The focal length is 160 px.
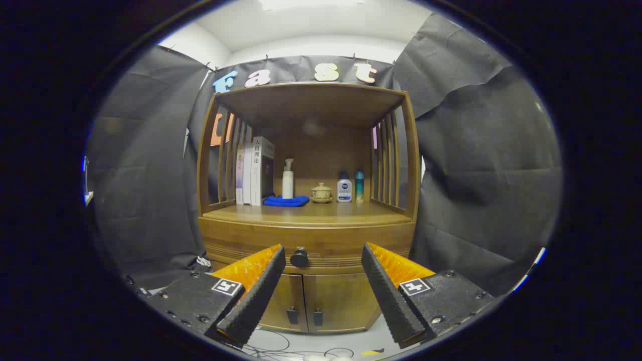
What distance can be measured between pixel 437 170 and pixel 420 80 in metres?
0.703

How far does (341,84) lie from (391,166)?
33.7cm

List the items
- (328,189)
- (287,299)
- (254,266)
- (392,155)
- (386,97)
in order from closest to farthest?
(254,266) < (287,299) < (386,97) < (392,155) < (328,189)

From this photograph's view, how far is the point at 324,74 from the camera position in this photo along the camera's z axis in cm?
78.9

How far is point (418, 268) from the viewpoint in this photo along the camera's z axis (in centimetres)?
8.5

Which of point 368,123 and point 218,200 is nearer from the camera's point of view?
point 218,200

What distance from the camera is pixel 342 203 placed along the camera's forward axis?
665 millimetres

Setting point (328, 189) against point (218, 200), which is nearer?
point (218, 200)

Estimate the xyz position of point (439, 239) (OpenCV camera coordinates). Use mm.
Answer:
(673, 391, 720)

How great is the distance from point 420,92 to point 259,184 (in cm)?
112.1

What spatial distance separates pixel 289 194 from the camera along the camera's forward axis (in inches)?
26.22

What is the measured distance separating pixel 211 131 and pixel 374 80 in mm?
990

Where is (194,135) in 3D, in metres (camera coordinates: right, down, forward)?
(-0.870, -0.361, 0.750)

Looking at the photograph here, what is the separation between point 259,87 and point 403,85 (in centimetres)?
99.9

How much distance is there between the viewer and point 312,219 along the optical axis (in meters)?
0.385

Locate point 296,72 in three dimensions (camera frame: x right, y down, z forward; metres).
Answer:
(-0.189, -0.806, 0.786)

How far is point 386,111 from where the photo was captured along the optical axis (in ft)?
1.597

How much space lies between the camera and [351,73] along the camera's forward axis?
2.626ft

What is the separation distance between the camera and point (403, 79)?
2.635 ft

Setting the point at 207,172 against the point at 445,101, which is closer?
the point at 207,172

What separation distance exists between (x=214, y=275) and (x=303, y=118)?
630mm

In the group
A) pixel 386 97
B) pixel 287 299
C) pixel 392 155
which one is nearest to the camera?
pixel 287 299

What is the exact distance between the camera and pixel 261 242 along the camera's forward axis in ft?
1.062
